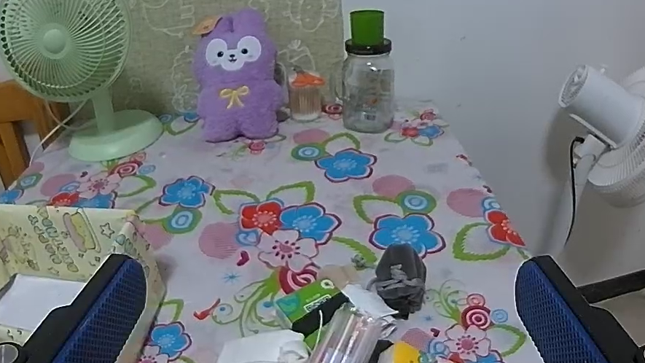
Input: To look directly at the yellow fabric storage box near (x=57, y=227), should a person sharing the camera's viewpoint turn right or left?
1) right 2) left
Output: 2
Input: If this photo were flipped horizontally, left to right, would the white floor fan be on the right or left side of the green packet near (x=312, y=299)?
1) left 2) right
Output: 1
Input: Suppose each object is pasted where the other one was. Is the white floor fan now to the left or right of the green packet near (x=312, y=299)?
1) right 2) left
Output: 2
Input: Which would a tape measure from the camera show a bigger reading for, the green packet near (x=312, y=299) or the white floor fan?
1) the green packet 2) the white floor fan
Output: 2
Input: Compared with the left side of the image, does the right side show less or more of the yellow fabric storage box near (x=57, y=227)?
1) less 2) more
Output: 1
